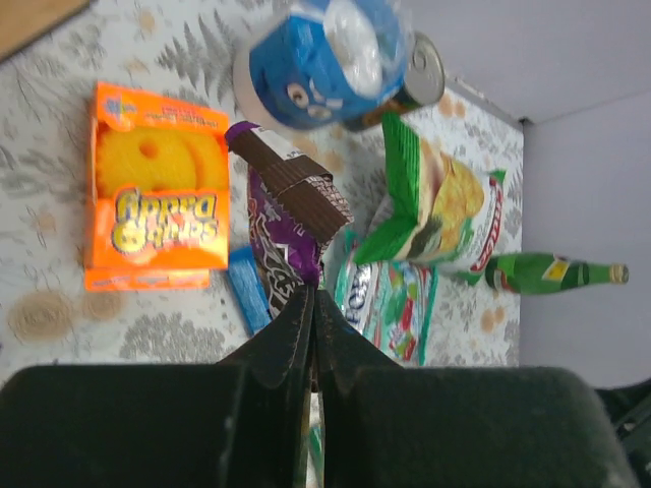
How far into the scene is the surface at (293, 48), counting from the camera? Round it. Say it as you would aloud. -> thirty-one centimetres
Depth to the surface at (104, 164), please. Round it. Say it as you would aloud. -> twenty-nine centimetres
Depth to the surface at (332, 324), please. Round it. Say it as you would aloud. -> ten centimetres
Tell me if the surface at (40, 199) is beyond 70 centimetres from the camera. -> nope
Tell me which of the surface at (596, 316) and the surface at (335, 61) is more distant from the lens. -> the surface at (596, 316)
